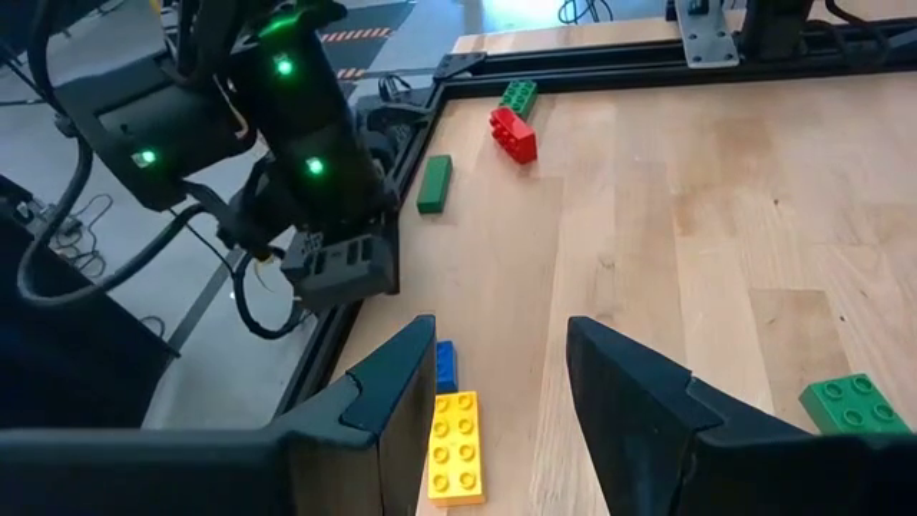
how much the gripper must go left-right, up-down and front-back for touching the yellow block at 457,447?
(A) 1.3 cm left, 14.6 cm up, 12.9 cm forward
(B) 1.3 cm left, 14.6 cm down, 12.9 cm forward
B
